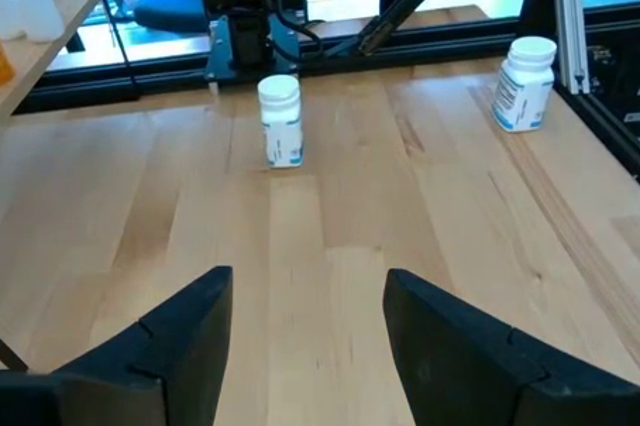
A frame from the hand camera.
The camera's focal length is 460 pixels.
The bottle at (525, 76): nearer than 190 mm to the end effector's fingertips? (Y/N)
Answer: N
